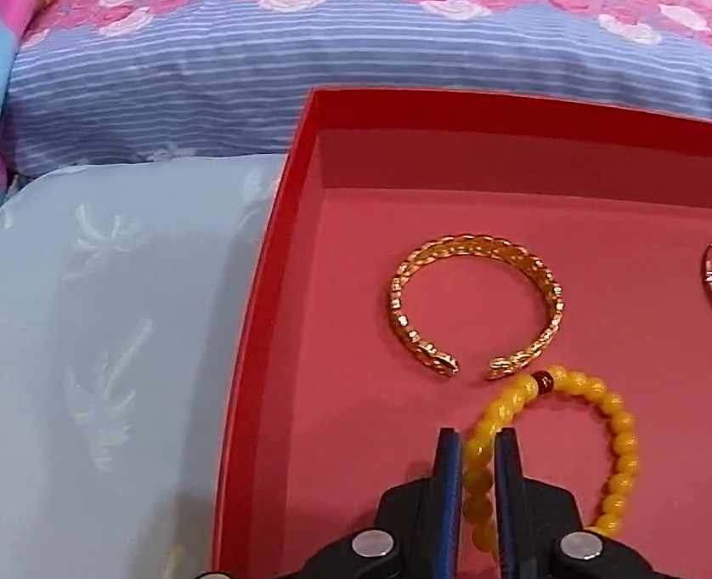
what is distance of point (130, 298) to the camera 19.4 centimeters.
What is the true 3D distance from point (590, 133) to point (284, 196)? Roughly 12.0 centimeters.
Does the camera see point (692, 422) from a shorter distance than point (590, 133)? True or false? True.
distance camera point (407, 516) Somewhere near 8.7 centimeters.
